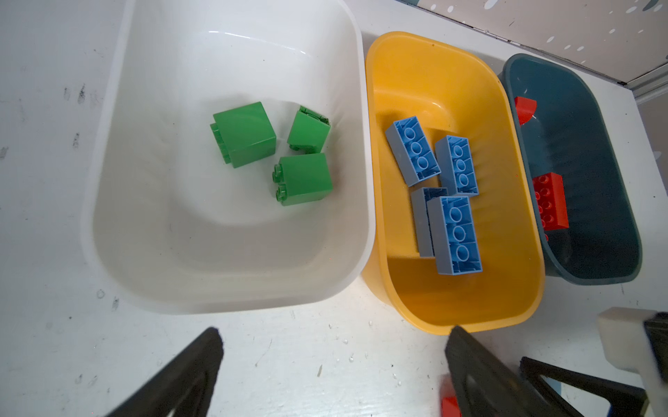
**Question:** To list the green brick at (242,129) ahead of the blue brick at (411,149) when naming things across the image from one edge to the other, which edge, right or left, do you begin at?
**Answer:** left

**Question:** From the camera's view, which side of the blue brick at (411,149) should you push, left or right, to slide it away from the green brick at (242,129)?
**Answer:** left

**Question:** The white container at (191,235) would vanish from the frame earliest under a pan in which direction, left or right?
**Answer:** right

